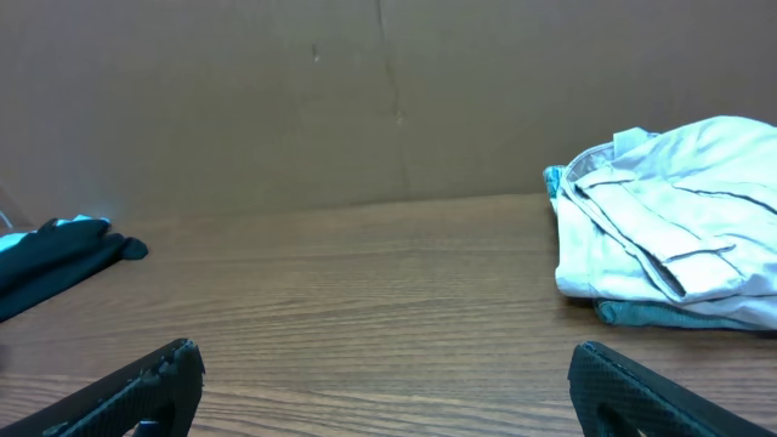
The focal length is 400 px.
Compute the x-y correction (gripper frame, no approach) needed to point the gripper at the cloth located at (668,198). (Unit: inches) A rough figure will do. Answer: right 11, then down 3
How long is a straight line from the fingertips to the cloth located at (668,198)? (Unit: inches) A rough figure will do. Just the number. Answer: 16
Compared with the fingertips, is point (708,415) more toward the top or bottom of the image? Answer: bottom
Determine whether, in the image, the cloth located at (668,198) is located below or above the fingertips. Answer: above
